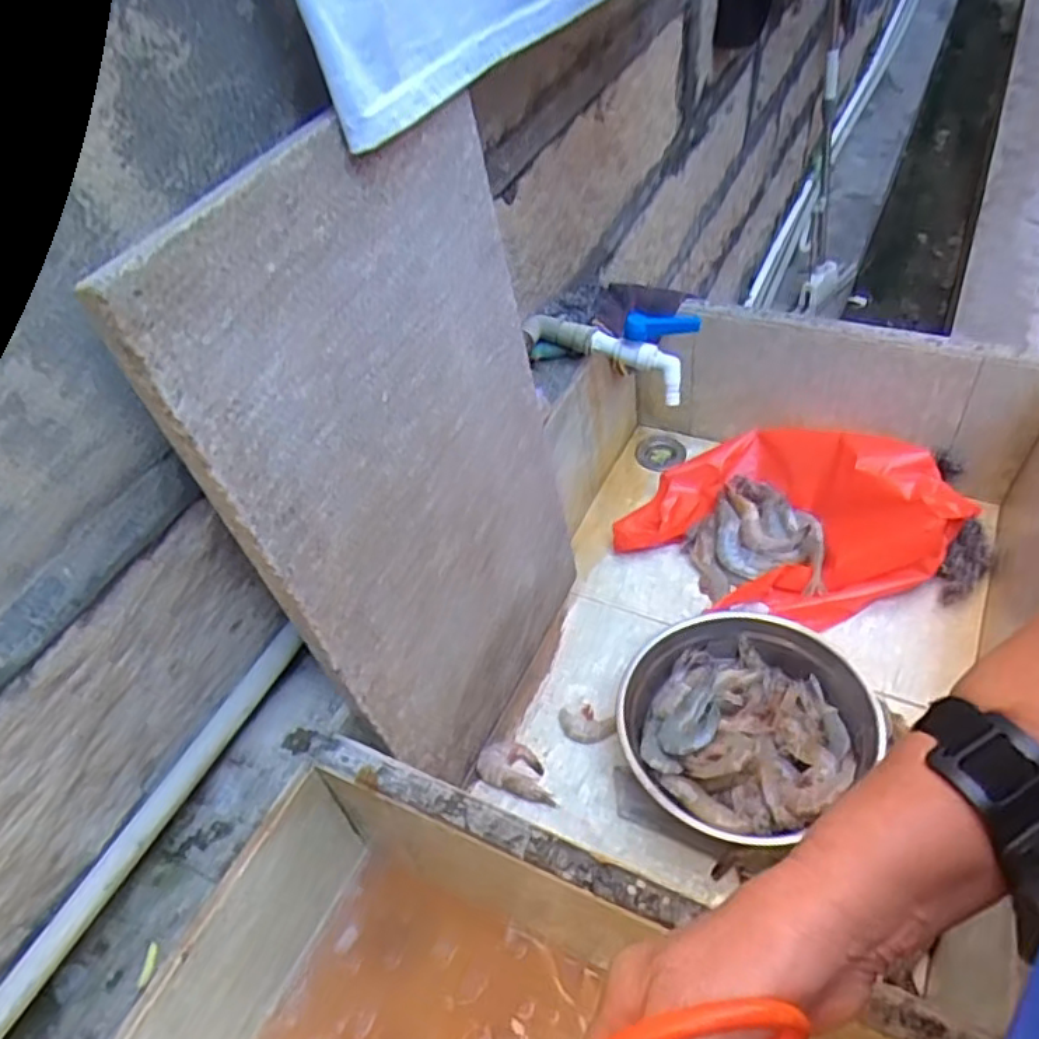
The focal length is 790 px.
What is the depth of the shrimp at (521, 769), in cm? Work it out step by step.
Edges: (475, 768), (556, 804)
True span ~ 8.5 cm
Span in the image = sqrt((556 - 475)**2 + (804 - 768)**2) = 89 px
Depth = focal length * true span / span in the image = 790 * 8.5 / 89 = 75.4 cm
